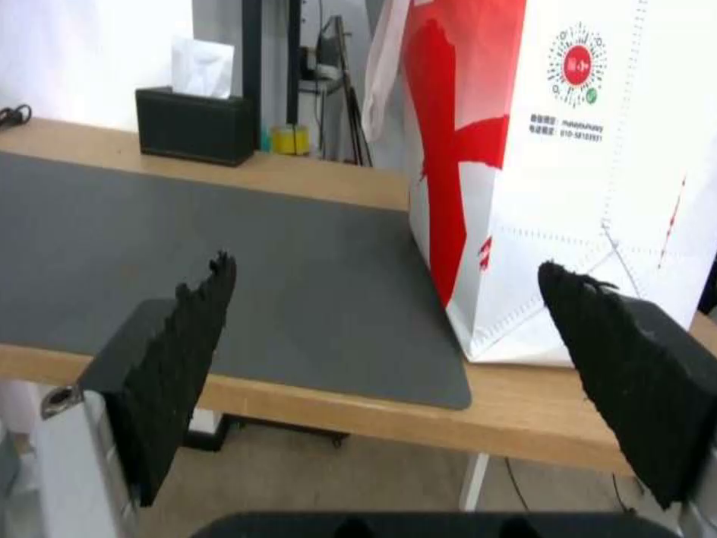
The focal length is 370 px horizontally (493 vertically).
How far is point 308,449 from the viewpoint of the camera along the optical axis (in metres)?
1.28

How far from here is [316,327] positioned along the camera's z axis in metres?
0.36

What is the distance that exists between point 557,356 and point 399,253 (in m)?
0.23

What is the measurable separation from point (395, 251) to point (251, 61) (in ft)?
2.25

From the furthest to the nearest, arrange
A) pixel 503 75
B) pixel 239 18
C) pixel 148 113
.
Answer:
pixel 239 18, pixel 148 113, pixel 503 75

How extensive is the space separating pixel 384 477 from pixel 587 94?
1.14 m

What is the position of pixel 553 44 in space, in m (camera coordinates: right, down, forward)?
(0.147, -0.128, 0.279)

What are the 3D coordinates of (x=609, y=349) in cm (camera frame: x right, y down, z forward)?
(6.6, 1.6, 9.6)

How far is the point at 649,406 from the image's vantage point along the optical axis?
84 millimetres

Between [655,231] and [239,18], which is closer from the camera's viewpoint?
[655,231]

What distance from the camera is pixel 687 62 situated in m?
0.28

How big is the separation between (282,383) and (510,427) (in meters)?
0.19

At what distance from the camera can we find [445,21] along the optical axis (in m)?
0.32

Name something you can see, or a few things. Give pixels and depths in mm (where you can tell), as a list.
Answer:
- mat (220,244)
- bag (571,188): 300 mm

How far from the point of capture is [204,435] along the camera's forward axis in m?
1.21

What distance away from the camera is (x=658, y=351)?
8.2 centimetres

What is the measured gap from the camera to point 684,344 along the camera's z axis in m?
0.08

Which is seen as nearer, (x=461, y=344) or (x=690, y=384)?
(x=690, y=384)
